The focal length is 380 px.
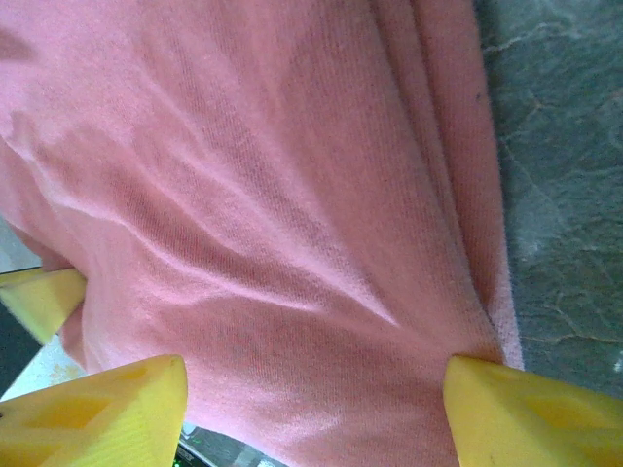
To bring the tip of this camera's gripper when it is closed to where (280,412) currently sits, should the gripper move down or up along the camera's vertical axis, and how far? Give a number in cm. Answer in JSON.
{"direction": "down", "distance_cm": 2.8}

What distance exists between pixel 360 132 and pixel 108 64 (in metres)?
0.090

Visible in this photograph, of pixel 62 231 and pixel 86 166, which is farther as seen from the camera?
pixel 62 231

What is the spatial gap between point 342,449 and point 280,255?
0.233 ft

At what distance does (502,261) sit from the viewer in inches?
3.16

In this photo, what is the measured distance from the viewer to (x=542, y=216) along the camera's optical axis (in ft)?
0.240

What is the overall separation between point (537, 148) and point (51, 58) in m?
0.157

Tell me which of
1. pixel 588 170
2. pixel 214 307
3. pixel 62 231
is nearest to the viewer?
pixel 588 170

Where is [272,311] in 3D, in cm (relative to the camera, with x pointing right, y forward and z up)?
(-1.4, 12.0, -2.6)

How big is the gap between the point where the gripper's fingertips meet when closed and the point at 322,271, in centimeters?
2.5

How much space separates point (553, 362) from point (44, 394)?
0.354ft

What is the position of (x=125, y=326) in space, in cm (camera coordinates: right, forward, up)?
(-9.0, 18.0, -4.6)

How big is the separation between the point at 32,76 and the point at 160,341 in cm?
11.9

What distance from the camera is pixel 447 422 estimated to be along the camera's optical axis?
0.102 m

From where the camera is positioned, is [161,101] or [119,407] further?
[161,101]

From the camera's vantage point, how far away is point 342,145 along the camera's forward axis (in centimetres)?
7.9

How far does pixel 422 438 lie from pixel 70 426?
87 millimetres

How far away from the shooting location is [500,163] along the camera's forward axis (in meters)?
0.073

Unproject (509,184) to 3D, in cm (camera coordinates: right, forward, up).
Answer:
(3.8, 7.4, 0.9)

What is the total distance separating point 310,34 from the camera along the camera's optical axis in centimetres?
7.3

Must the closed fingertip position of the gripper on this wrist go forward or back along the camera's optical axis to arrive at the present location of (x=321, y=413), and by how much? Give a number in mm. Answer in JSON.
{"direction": "forward", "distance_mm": 28}

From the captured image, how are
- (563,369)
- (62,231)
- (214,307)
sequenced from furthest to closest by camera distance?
(62,231) > (214,307) > (563,369)

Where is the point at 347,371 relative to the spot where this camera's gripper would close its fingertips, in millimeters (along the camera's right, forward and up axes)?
(9, 17, -6)

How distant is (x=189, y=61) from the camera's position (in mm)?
98

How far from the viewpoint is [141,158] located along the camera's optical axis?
0.129 metres

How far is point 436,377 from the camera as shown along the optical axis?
9.7 centimetres

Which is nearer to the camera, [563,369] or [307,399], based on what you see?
[563,369]
